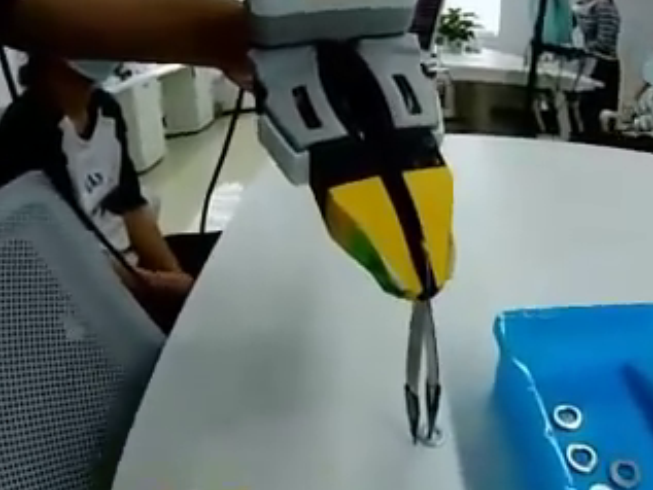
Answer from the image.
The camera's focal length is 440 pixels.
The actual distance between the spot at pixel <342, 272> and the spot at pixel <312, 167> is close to 20.0 cm.
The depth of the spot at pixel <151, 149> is 326.3 cm.
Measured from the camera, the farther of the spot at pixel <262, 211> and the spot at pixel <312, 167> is the spot at pixel <262, 211>.
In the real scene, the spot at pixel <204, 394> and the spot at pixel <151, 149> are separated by 341.4 cm, point to point.
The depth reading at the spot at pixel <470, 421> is 21.5 cm.
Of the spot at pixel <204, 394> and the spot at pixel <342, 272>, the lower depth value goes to the spot at pixel <204, 394>.
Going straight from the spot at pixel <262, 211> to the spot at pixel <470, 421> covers 33.5 cm.
